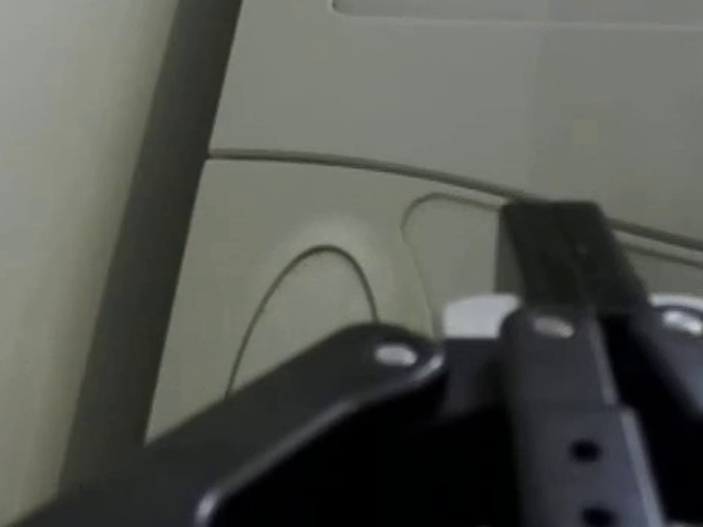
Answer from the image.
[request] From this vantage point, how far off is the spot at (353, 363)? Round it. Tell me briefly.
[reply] Estimated at 12 cm.
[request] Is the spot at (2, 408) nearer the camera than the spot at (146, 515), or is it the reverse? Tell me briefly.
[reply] the spot at (146, 515)
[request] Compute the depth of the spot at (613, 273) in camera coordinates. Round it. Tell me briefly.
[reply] Maybe 14 cm.
